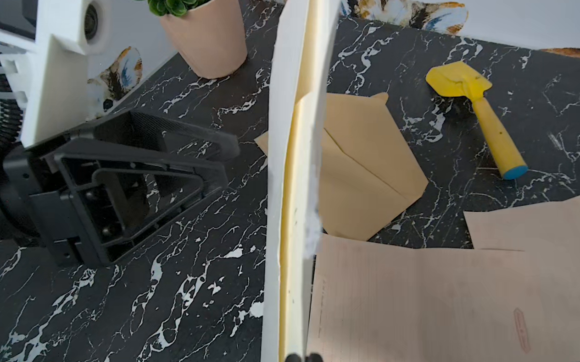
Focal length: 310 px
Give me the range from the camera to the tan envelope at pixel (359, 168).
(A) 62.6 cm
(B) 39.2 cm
B
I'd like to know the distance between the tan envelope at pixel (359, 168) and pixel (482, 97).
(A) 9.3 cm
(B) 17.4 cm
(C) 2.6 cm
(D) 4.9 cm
B
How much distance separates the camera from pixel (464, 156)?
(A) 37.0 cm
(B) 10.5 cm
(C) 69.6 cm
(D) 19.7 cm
A
